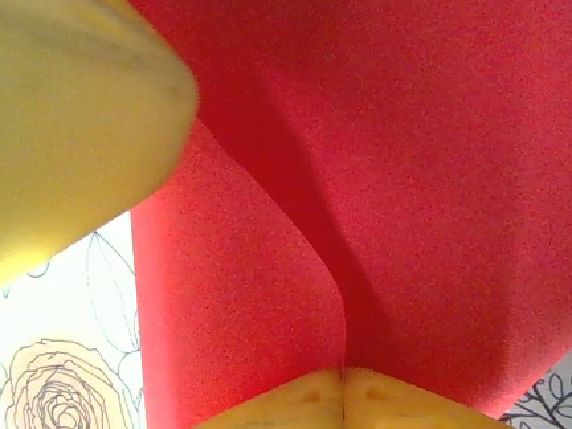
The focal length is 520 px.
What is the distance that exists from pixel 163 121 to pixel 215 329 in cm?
5.4

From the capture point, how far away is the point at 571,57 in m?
0.072

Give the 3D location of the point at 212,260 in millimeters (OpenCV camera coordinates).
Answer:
(-13, 8, 98)

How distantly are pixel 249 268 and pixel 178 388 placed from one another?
3.0cm

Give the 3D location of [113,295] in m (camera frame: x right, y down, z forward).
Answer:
(-0.036, 0.017, 0.112)

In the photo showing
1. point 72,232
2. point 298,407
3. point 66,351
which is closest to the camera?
point 72,232

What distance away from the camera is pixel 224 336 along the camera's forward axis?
0.327 feet

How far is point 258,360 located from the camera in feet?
0.322

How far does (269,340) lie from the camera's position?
0.317ft

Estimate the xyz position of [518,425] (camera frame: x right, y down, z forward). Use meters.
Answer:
(0.039, 0.036, 0.085)

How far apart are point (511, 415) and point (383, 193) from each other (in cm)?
4.3

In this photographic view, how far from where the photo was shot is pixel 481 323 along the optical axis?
0.083 m

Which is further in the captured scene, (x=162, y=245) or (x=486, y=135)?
(x=162, y=245)

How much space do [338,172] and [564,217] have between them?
3.7 cm

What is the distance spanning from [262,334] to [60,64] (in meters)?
0.067

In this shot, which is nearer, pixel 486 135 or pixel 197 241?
pixel 486 135

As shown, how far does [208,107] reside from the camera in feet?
0.309

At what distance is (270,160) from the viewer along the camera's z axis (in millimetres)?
92

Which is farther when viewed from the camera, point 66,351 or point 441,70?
point 66,351

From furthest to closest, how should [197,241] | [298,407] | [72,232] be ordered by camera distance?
[197,241] → [298,407] → [72,232]

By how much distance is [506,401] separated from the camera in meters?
0.084

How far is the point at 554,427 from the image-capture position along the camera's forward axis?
8.3 cm
